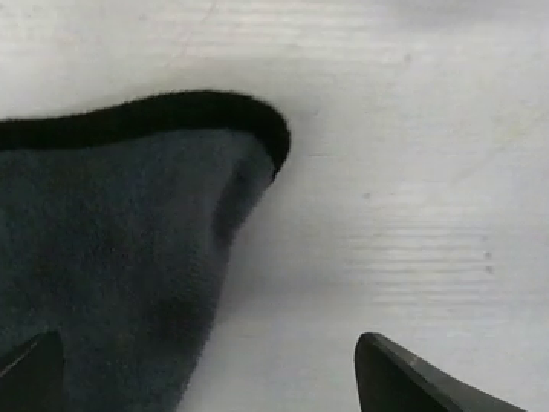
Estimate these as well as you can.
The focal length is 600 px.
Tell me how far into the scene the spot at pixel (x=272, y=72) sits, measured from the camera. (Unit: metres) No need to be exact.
Approximately 0.19 metres.
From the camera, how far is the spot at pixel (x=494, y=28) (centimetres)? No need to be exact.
Close to 19 centimetres.
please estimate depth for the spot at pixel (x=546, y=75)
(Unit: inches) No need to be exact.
Close to 8 inches.
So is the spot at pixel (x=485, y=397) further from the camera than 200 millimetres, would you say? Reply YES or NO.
NO
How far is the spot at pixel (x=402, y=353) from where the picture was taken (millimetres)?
It's about 131 millimetres away.
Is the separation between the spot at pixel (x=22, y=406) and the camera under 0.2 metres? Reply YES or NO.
YES
